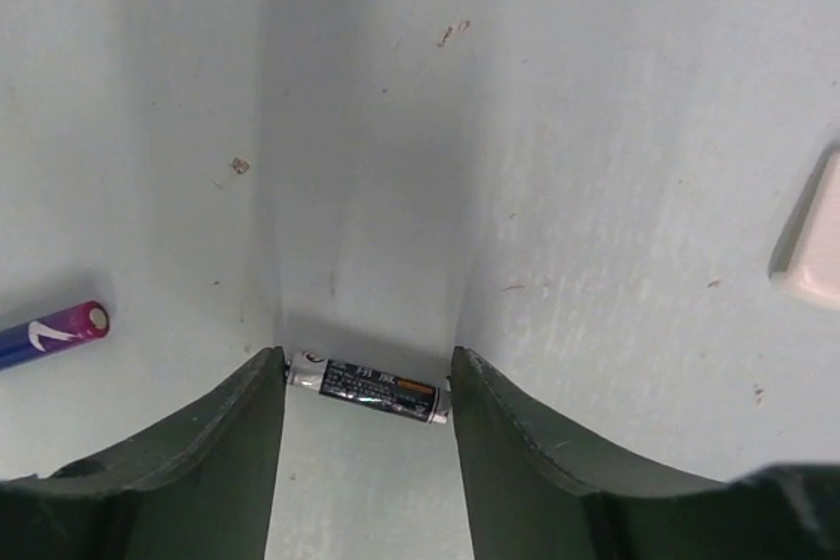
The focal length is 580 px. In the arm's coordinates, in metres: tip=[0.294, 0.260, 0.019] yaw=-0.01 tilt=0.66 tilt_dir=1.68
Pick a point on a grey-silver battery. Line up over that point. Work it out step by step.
Grey-silver battery: at (368, 386)
Spot straight below the gripper: (368, 357)
Gap right in the picture ≈ 0.000 m
Gap up in the picture ≈ -0.007 m
Picture right, in the arm's axes = (cos(yaw), sin(yaw)) = (cos(-0.01), sin(-0.01)) = (1.000, -0.010)
Picture up, in the arm's axes = (-sin(yaw), cos(yaw)) = (0.010, 1.000)
Move = gap right × picture right + gap up × picture up = 0.000 × (1.000, -0.010) + (-0.007) × (0.010, 1.000) = (0.000, -0.007) m
Target = tip + move = (0.294, 0.260) + (0.000, -0.007) = (0.294, 0.253) m
Length of the move = √(0.000² + (-0.007)²) = 0.007 m
Already lined up (within 0.02 m)? 0.007 < 0.02, so yes
